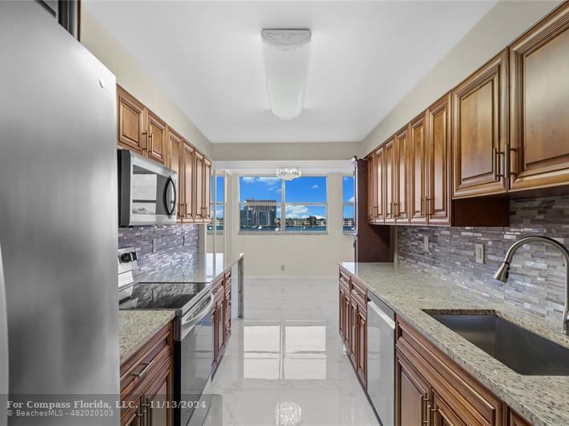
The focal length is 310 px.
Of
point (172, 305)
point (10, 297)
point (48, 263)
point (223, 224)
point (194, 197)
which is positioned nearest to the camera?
point (10, 297)

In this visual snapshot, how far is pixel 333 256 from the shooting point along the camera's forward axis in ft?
23.7

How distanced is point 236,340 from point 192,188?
1781mm

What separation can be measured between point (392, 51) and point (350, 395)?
259 cm

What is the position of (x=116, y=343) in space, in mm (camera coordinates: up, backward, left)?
(-359, -858, 463)

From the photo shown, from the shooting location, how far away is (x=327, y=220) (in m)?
7.27

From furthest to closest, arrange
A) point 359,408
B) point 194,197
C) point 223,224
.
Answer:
point 223,224 → point 194,197 → point 359,408

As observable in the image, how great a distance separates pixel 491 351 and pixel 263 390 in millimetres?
1717

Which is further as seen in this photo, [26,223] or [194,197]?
[194,197]

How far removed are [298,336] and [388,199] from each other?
1898mm

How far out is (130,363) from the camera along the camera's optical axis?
123 centimetres

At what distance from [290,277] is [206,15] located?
603cm

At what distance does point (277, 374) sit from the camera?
2.81 metres

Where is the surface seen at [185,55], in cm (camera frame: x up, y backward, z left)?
(112, -221, 70)

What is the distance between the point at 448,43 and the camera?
204 cm

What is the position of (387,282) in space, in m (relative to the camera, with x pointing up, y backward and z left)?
(-0.54, -2.43, -0.80)

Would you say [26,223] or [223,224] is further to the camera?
[223,224]

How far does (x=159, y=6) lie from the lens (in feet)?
5.56

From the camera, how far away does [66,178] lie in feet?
2.10

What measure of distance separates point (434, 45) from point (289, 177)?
13.0ft

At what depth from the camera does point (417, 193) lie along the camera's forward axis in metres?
2.40

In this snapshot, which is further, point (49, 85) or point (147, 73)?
point (147, 73)

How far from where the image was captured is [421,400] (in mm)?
1453
